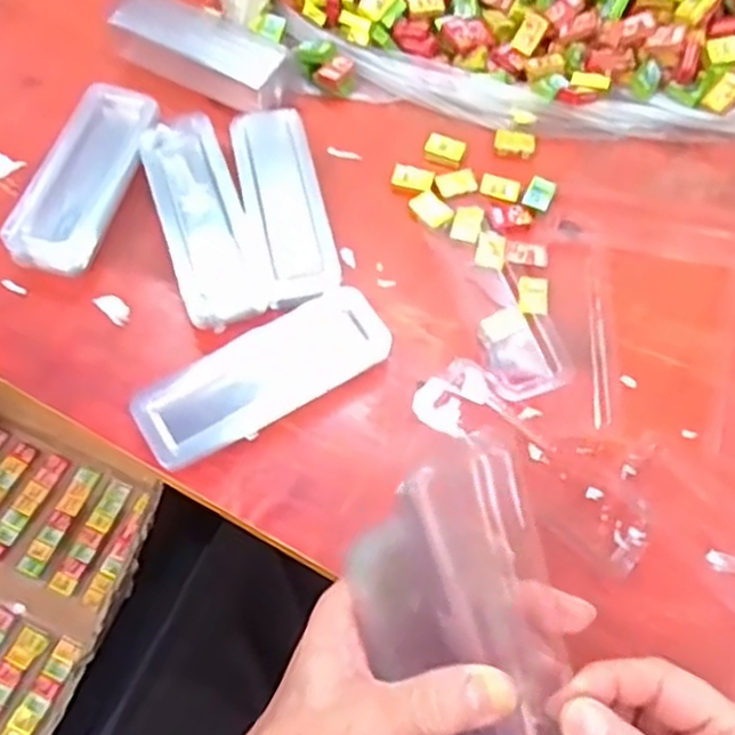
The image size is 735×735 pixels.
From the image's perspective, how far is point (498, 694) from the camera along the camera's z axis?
0.27m

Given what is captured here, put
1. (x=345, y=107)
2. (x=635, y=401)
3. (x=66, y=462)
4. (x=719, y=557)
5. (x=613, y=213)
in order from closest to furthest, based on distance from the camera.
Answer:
(x=719, y=557)
(x=635, y=401)
(x=613, y=213)
(x=345, y=107)
(x=66, y=462)

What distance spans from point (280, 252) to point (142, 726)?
0.32m

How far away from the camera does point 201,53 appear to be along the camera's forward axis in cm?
55.9

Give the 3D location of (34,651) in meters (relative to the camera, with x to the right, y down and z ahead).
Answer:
(-0.319, 0.272, 0.763)

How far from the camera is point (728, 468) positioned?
43.1 centimetres

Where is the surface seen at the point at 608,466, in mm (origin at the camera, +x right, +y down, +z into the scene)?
(131, 53, 430)

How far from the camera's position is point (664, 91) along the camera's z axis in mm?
547

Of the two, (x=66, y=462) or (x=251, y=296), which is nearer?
(x=251, y=296)

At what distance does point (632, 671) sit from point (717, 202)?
0.33 metres

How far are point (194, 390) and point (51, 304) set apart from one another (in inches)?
4.72

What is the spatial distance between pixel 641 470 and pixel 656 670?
138 millimetres

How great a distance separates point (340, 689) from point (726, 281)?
1.130ft

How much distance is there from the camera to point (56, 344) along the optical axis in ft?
1.52

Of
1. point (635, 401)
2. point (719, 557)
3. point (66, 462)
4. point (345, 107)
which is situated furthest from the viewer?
point (66, 462)

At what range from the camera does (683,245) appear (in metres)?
0.50

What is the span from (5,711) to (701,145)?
2.498ft

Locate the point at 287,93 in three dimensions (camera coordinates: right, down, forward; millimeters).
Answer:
(-57, -193, 558)

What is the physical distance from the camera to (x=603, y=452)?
0.43 m

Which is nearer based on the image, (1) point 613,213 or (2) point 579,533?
(2) point 579,533

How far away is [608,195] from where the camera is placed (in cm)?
51.8

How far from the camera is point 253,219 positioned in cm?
48.2

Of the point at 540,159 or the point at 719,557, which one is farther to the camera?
the point at 540,159
